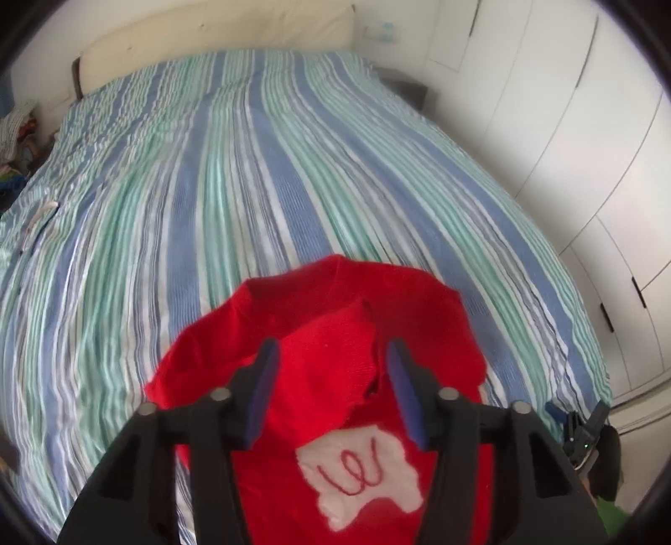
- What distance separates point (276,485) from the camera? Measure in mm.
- Maybe 205 mm.
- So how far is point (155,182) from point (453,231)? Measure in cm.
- Around 61.7 cm.
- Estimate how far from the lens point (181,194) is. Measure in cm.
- Its depth is about 42.4 cm.
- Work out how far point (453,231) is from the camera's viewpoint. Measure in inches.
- Depth: 16.9 in.
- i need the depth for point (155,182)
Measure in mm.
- About 442 mm from the camera.
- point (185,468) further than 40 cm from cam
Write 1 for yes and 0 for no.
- 0
